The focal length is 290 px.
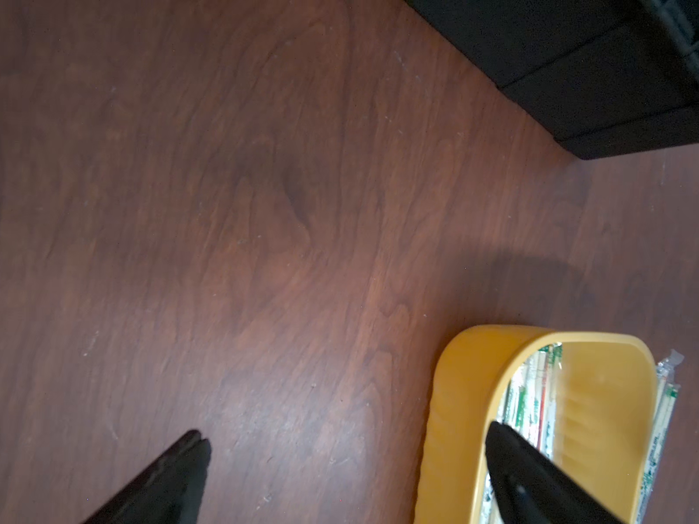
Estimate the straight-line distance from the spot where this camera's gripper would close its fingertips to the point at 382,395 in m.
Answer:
0.120

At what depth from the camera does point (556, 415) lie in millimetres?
252

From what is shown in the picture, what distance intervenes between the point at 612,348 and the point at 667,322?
7.79 inches

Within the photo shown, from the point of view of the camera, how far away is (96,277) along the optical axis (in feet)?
0.477

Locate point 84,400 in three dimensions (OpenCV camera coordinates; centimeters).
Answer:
(-13.3, 6.5, 14.8)

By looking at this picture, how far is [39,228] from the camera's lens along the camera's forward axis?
13.7 centimetres

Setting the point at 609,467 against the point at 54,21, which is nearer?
the point at 54,21

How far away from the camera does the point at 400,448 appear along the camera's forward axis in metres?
0.215

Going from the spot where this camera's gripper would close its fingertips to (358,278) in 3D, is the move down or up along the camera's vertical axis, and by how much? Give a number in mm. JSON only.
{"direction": "up", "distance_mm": 41}

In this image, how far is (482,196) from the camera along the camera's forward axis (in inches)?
8.77

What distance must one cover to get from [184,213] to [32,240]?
0.064 meters

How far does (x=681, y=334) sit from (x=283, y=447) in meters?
0.457

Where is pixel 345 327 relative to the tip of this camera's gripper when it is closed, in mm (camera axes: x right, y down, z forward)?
(-4, -11, 98)

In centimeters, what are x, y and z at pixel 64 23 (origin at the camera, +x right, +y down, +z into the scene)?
(-12.8, -10.0, 13.4)

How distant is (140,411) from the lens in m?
0.156

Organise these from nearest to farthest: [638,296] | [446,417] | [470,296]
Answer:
[446,417], [470,296], [638,296]

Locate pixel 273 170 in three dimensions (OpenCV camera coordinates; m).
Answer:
(-0.043, -0.049, 0.170)

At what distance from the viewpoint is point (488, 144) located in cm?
22.0

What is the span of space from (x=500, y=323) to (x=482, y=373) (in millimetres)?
84

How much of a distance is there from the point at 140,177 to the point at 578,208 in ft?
1.077

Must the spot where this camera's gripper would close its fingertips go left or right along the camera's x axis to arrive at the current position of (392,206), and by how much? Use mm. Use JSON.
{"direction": "right", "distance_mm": 28}

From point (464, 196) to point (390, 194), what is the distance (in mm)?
62

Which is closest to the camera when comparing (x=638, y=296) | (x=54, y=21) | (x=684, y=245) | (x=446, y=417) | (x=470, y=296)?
(x=54, y=21)

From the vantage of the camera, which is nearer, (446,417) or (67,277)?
(67,277)

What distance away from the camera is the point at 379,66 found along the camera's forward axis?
18.6cm

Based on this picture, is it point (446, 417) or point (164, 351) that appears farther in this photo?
point (446, 417)

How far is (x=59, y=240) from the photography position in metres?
0.140
